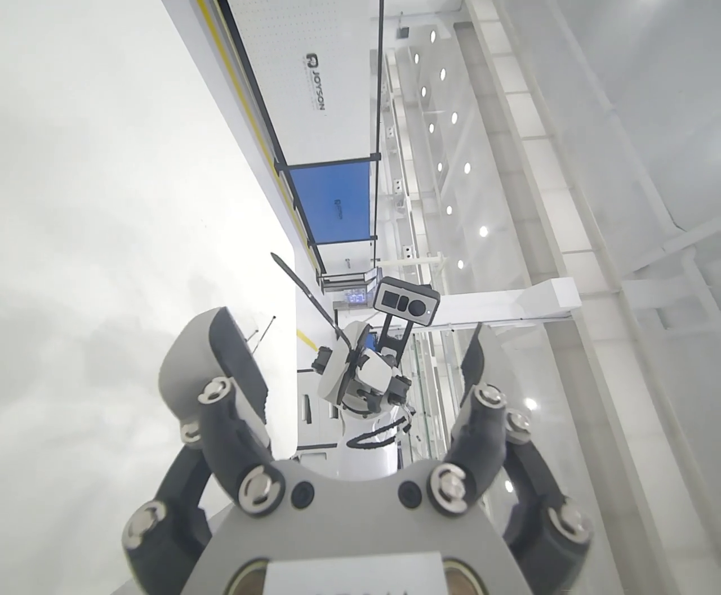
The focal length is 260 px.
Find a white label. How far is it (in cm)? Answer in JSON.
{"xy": [401, 573], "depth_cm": 4.4}
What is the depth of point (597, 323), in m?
2.264
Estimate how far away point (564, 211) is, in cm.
260.0
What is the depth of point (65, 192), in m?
0.179
